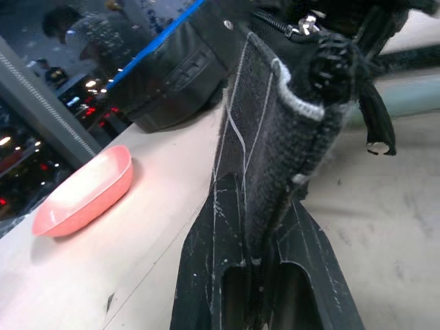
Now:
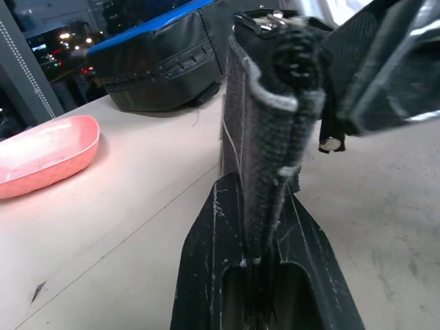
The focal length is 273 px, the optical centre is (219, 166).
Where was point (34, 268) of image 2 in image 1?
[102, 284]
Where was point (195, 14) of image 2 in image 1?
[185, 23]
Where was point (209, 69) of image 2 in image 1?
[214, 70]
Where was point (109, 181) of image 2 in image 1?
[149, 197]
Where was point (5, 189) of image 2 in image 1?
[67, 226]
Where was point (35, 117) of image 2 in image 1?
[80, 160]
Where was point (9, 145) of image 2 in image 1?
[63, 189]
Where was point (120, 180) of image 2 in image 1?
[158, 193]
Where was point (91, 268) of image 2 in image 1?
[147, 273]
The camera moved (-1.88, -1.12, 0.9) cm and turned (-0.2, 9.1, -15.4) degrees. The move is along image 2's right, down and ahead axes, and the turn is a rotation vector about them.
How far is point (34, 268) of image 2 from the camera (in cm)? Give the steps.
Match in image 1: (102, 284)
Lens distortion: small
Without the rotation = (102, 284) rotated by (0.2, -9.1, 15.4) degrees = (16, 249)
Shift in y = 249 - 268 = -19 px
Pixels from centre = 249 - 166 = 83 px
Depth = (focal length * move down - pixels from centre * move ahead) / shift = (273 * (-1.12) - 83 * 0.9) / (-19) = (-305.76 - 74.7) / (-19) = -380.46 / (-19) = 20.0 cm
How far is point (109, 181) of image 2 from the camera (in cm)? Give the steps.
Match in image 1: (149, 197)
Lens distortion: small
Without the rotation = (149, 197) rotated by (0.2, -9.1, 15.4) degrees = (95, 171)
Shift in x = 95 - 109 = -14 px
Pixels from centre = 95 - 219 = -124 px
Depth = (focal length * move right - pixels from centre * move ahead) / shift = (273 * (-1.88) - (-124) * 0.9) / (-14) = (-513.24 - (-111.6)) / (-14) = -401.64 / (-14) = 28.7 cm
